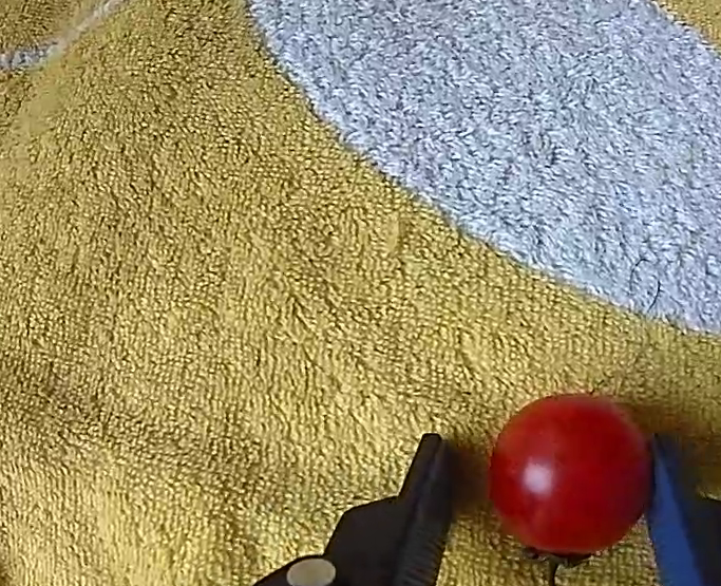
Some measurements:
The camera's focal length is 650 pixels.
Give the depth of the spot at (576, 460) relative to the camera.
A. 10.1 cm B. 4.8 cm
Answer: A. 10.1 cm
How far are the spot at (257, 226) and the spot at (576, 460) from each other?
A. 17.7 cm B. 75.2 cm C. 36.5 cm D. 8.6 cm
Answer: D. 8.6 cm
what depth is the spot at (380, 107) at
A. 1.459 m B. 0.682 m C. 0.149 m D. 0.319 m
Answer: C. 0.149 m
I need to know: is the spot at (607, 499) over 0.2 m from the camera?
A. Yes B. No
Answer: B. No
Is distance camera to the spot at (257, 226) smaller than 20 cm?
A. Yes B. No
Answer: A. Yes
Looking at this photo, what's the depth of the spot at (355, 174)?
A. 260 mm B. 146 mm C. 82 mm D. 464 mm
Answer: B. 146 mm
